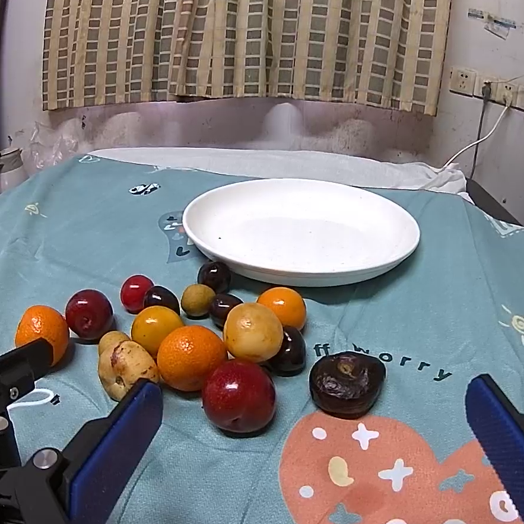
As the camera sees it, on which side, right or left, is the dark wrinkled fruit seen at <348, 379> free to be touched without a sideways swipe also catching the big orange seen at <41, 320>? right
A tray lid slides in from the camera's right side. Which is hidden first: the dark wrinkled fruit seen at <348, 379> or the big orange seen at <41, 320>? the dark wrinkled fruit
